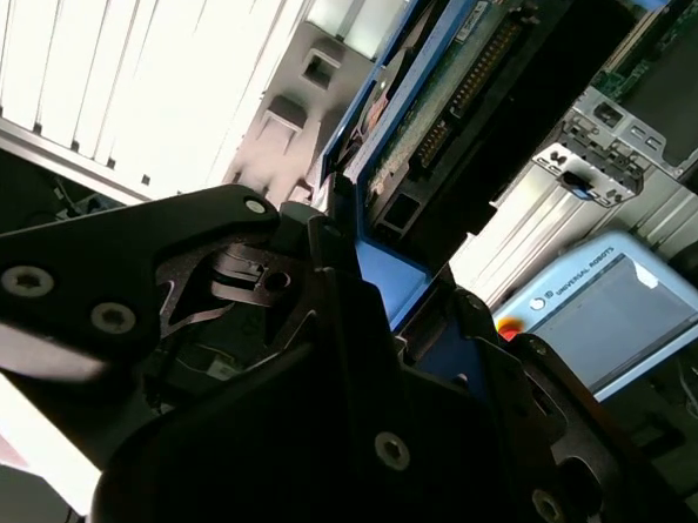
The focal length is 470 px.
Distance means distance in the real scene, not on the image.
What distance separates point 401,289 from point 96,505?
95 millimetres

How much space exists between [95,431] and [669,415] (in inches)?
93.78

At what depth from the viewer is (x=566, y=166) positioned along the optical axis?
14.34 inches

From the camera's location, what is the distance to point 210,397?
0.226 feet

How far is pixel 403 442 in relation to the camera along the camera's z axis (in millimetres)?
69

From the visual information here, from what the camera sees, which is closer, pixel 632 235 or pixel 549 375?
pixel 549 375

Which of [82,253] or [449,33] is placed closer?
[82,253]

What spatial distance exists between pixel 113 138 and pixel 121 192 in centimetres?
6.4

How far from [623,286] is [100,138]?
0.61m

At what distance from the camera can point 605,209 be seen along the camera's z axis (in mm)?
528

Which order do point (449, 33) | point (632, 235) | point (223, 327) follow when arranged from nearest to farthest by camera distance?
point (449, 33) → point (632, 235) → point (223, 327)

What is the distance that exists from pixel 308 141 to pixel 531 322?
0.35 meters

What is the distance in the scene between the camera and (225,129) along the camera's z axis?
485 mm

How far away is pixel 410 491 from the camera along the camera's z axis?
63 mm

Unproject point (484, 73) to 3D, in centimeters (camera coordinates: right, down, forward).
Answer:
(3.4, -4.7, 11.6)

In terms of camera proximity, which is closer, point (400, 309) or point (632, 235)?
point (400, 309)

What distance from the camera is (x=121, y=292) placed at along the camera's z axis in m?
0.07

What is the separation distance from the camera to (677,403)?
187.8 centimetres

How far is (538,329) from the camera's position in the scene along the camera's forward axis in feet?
1.91

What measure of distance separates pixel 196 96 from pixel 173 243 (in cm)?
43.1

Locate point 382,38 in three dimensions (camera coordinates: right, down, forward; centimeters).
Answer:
(3.1, -21.0, 43.2)

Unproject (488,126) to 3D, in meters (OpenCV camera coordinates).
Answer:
(0.036, -0.035, 0.120)

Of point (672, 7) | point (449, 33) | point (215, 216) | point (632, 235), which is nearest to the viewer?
point (215, 216)
